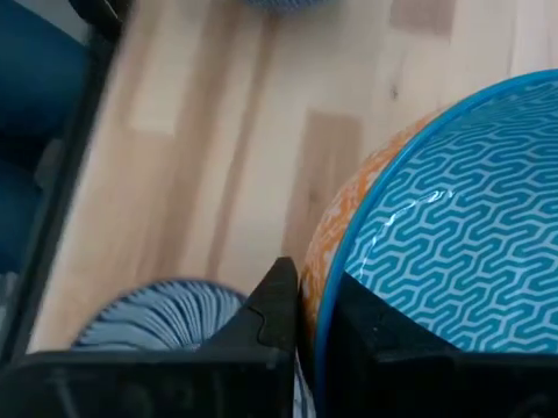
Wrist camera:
- is the surface at (317, 353) nearer to camera compared to the surface at (148, 184)
Write 1 for yes and 0 for no.
- 1
- is the surface at (385, 101) nearer to camera compared to the surface at (512, 144)
Write 1 for yes and 0 for no.
- 0
- Give the depth of the surface at (321, 177) relative to the camera. (in centimeters) No need to be exact. Spell it out.
- Twenty-five centimetres.
